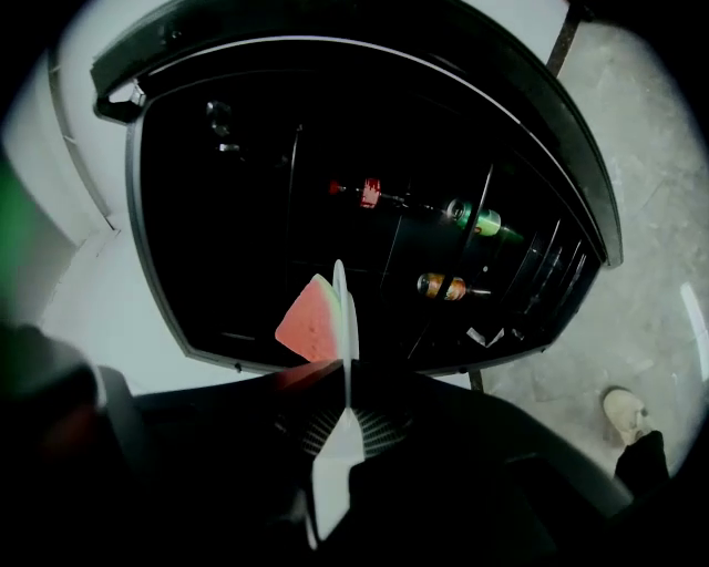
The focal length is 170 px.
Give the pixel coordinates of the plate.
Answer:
[346, 310]

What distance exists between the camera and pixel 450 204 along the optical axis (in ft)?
1.013

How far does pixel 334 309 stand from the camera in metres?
0.139

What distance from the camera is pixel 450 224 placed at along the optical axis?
13.32 inches

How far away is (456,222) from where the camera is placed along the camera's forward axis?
0.307 metres

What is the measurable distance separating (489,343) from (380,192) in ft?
1.299

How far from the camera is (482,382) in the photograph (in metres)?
0.650

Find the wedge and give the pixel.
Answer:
(308,325)

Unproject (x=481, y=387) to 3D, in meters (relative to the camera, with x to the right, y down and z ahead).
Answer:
(0.637, 0.531, 0.639)

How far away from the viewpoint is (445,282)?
7.27 inches

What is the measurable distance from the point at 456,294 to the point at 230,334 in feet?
1.593

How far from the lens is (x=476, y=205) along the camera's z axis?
0.139m

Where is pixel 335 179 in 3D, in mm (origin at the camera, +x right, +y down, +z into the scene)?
(-36, -189, 282)

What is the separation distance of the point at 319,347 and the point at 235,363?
17.6 centimetres

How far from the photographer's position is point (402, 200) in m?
0.309

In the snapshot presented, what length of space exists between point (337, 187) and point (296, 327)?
0.867 ft
